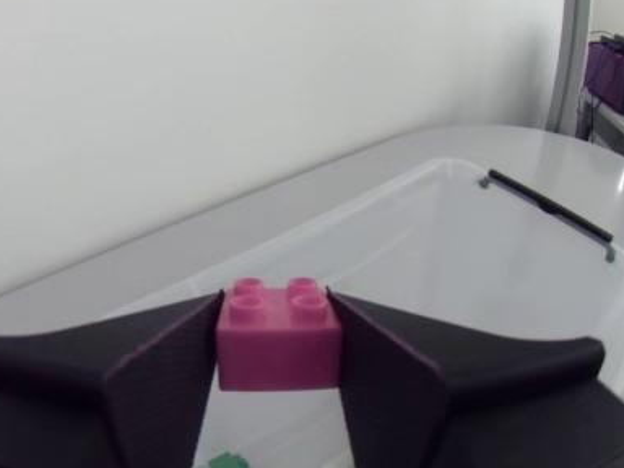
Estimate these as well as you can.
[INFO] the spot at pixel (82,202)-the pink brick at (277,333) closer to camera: pink brick at (277,333)
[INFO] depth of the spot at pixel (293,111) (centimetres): 54.5
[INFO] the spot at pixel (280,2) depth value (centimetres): 43.5
